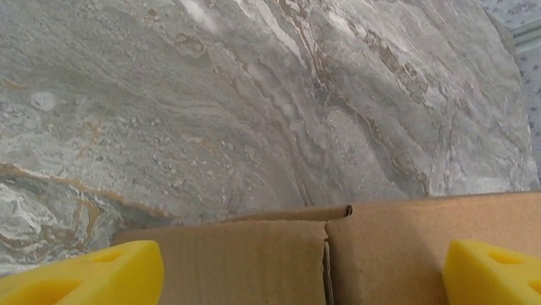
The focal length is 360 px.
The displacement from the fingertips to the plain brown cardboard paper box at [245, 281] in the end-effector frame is 15 millimetres to the left, 8 millimetres down and 0 millimetres back.
